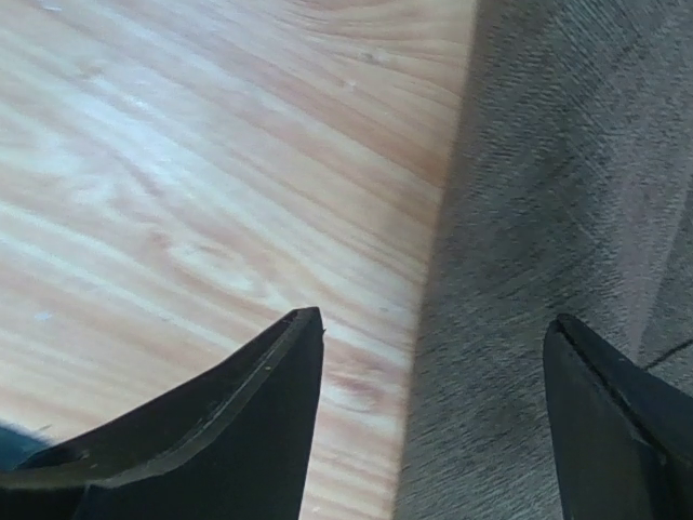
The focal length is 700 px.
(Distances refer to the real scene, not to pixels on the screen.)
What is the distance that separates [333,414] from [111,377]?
0.214 ft

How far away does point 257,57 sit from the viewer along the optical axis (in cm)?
17.9

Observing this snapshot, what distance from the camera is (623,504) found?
82 mm

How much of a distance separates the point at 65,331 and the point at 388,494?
0.354 feet

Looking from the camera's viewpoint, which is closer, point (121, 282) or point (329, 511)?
point (121, 282)

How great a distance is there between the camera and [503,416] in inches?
7.10

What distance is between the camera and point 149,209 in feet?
0.638

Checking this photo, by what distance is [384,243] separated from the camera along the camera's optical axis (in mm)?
193

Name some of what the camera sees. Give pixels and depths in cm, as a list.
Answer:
- olive-brown napkin (595, 107): 15.3 cm

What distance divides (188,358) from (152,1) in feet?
0.319

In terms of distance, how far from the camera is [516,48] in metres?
0.154

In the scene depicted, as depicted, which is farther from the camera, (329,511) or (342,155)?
(329,511)

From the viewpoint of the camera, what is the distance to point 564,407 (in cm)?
11.8

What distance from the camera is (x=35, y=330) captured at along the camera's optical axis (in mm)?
209

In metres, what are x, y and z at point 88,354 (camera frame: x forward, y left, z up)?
(0.210, 0.073, -0.027)

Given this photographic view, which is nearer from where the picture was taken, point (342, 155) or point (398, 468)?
point (342, 155)

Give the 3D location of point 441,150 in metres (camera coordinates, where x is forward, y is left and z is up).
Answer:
(0.183, -0.026, 0.029)

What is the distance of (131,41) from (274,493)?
0.122 meters
